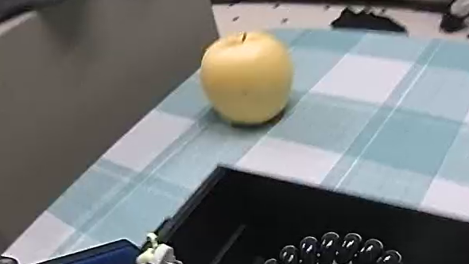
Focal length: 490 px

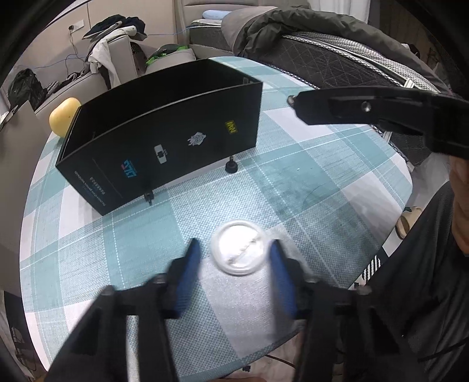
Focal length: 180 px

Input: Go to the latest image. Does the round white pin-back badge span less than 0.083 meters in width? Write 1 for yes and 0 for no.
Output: 1
